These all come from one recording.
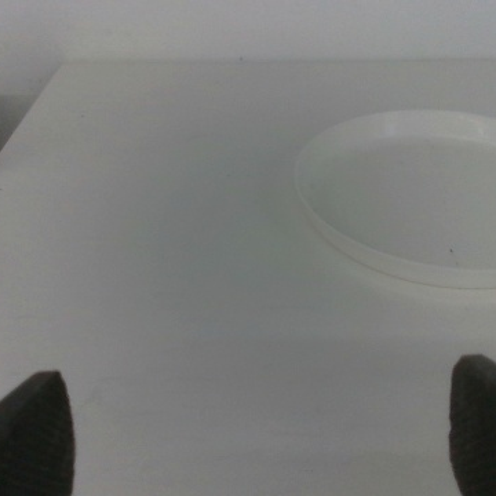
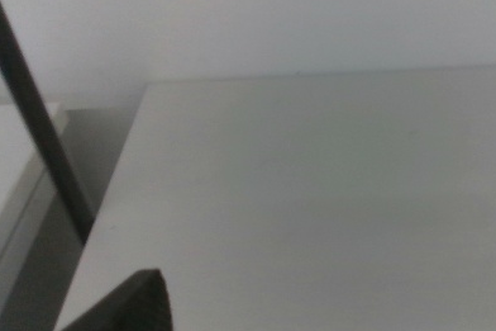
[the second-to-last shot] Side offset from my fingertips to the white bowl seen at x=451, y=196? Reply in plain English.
127 mm right.
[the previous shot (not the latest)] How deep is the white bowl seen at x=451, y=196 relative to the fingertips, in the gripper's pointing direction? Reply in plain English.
About 283 mm.
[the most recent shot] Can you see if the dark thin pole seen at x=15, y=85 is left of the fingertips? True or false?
True.
